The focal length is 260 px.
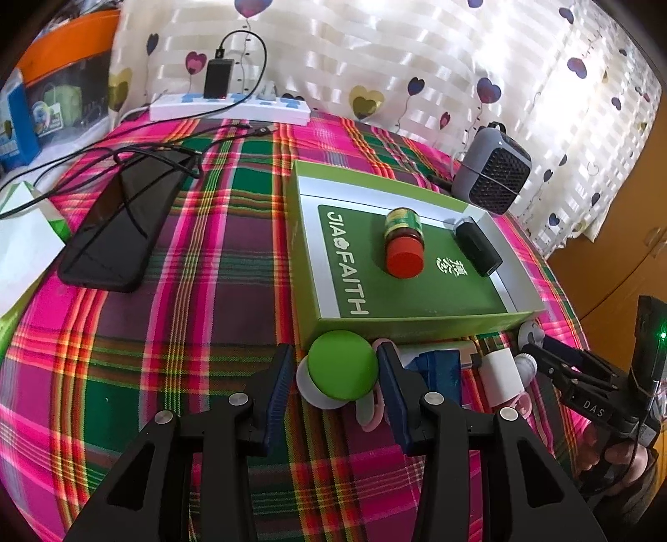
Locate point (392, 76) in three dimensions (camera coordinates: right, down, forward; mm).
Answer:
(114, -396, 364)

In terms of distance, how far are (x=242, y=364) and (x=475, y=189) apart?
350mm

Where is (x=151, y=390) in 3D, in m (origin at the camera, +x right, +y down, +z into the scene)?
(-0.090, 0.054, 0.097)

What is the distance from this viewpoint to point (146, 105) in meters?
0.290

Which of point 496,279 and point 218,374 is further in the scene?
point 496,279

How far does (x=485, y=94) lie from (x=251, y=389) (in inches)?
26.36

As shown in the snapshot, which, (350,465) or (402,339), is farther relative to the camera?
(402,339)

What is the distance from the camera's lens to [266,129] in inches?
11.25

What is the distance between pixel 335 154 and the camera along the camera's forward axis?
29.7cm

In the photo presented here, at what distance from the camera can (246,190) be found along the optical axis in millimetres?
203

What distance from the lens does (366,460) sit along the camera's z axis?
11.0cm

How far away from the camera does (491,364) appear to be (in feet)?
0.499

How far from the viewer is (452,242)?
10.07 inches

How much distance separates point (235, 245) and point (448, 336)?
160 millimetres

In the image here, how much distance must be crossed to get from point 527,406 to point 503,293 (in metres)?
0.133

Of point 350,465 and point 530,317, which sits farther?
point 530,317

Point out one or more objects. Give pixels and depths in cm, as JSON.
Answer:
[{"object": "red-lidded jar", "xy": [403, 246], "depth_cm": 17.5}, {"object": "pink clip", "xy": [371, 411], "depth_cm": 11.2}, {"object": "open green box", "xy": [400, 323], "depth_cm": 12.8}, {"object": "black phone", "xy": [121, 225], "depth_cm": 13.5}, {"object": "power strip", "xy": [232, 113], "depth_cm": 29.5}, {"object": "green lid", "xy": [342, 369], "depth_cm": 10.6}]

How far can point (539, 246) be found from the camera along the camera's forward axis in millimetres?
747
